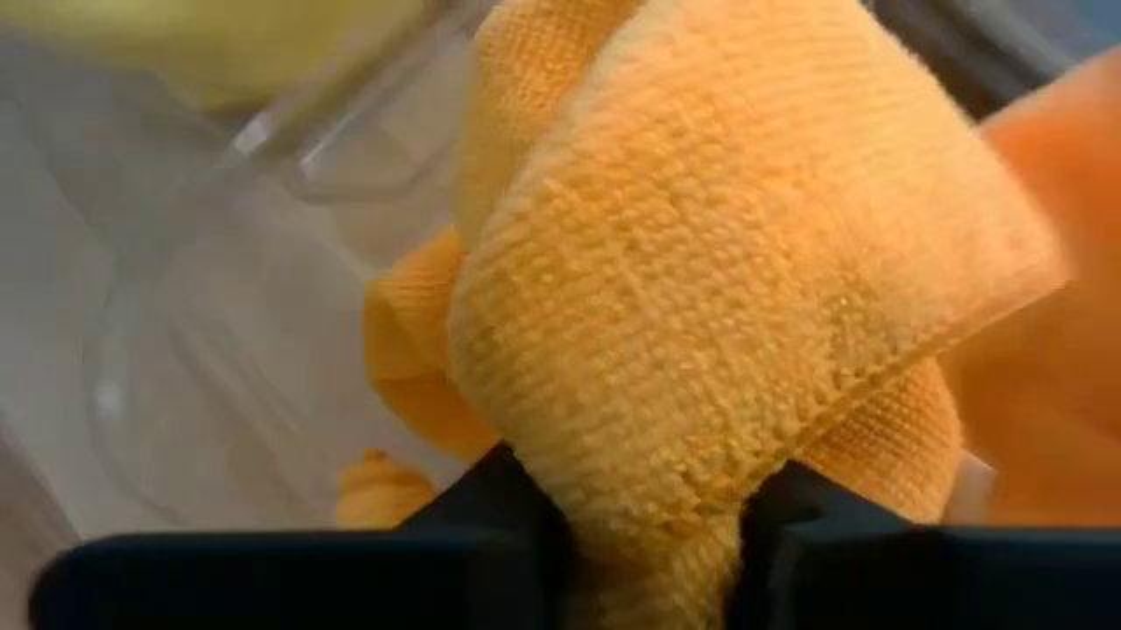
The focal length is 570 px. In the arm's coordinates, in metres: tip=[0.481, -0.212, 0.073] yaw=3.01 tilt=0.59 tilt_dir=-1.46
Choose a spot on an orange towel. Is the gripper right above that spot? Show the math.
Orange towel: pixel (736, 298)
Spot straight below the gripper: (625, 413)
Gap right in the image ≈ 0.016 m
Gap up in the image ≈ 0.012 m
Image right, in the arm's axes = (cos(yaw), sin(yaw)) = (cos(3.01), sin(3.01)) = (-0.991, 0.131)
Image up, in the arm's axes = (-sin(yaw), cos(yaw)) = (-0.131, -0.991)
Move = gap right × image right + gap up × image up = 0.016 × (-0.991, 0.131) + 0.012 × (-0.131, -0.991) = (-0.017, -0.010) m
Target = tip + move = (0.481, -0.212) + (-0.017, -0.010) = (0.464, -0.222) m
Distance to move = √((-0.017)² + (-0.010)²) = 0.01972 m
Lined up (within 0.02 m)? 0.01972 < 0.02, so yes
